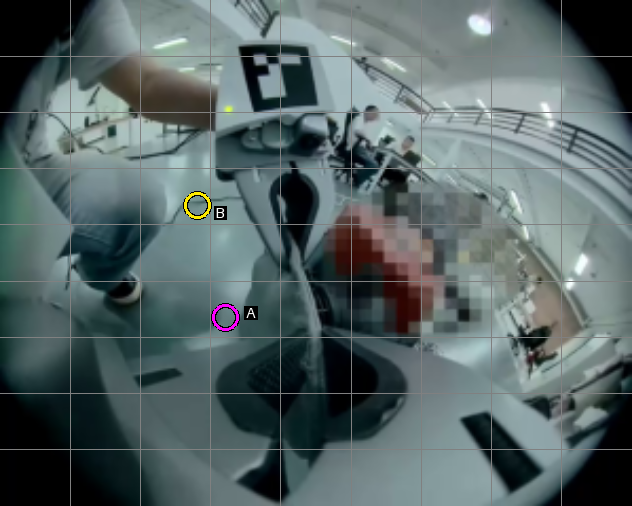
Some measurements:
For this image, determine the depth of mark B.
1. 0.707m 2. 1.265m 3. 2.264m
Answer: 1
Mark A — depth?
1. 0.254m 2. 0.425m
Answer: 2
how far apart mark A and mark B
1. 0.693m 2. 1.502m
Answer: 1
